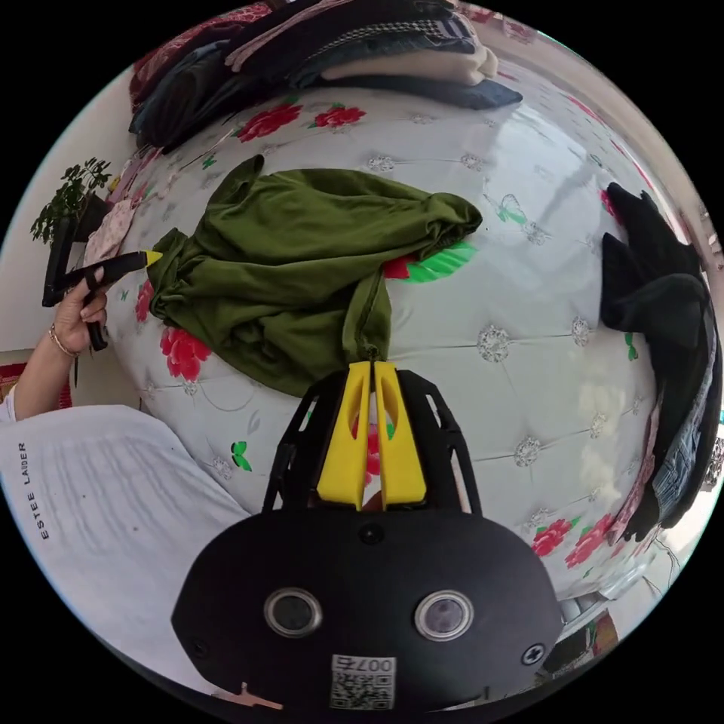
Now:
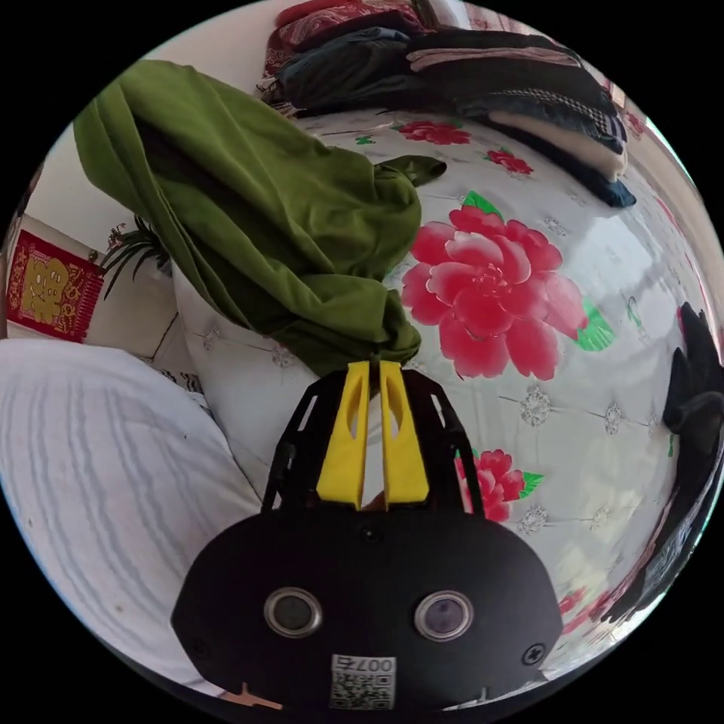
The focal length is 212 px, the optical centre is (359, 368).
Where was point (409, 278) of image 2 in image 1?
moved
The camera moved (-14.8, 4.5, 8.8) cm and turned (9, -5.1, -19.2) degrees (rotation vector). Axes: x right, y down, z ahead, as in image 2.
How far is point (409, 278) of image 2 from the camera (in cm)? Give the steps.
Match in image 1: it moved, so can't triangulate
Depth by eye ≈ 17.1 cm
